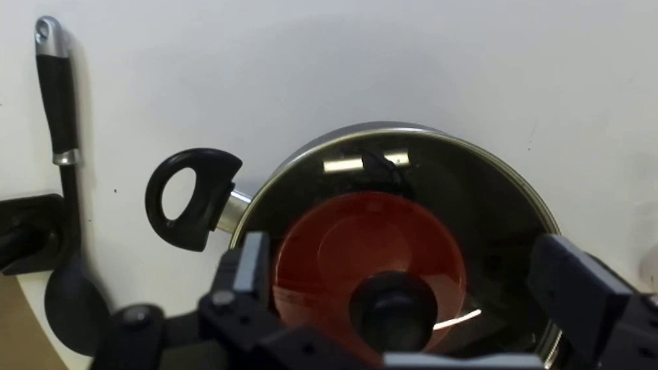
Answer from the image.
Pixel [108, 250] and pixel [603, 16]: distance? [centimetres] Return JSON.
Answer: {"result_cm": 49.0}
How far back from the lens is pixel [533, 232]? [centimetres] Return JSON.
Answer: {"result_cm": 35.8}
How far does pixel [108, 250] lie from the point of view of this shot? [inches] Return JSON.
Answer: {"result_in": 18.4}
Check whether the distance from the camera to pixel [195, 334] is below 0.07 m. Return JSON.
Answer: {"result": false}
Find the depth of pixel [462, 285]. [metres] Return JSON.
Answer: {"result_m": 0.426}
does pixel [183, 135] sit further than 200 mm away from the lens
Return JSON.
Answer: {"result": true}
